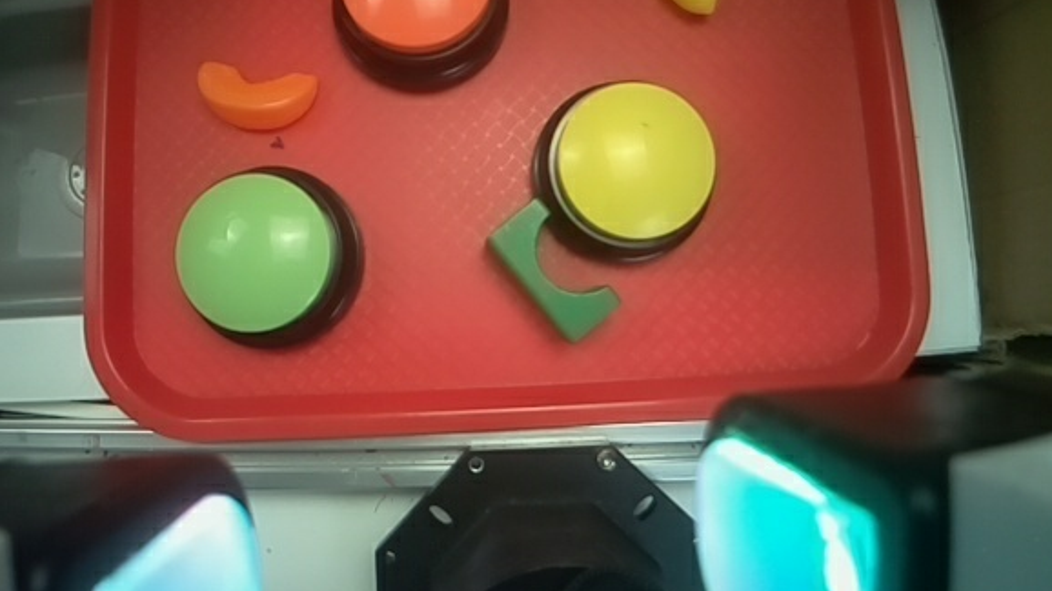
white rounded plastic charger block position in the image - can't see any white rounded plastic charger block
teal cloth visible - N
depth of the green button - 263 mm
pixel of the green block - (556, 282)
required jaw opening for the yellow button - 74 mm
